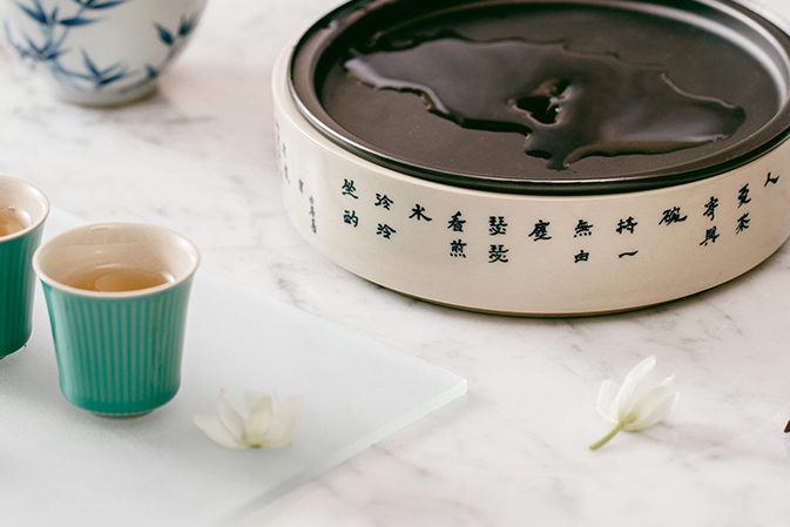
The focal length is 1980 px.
- the teal ribbed cup @ (119, 322) estimated length: 5.9 centimetres
- gripper opening for the teal ribbed cup @ (119, 322): 4.1 centimetres
- the white jasmine flower @ (252, 421) actual length: 3.2 centimetres
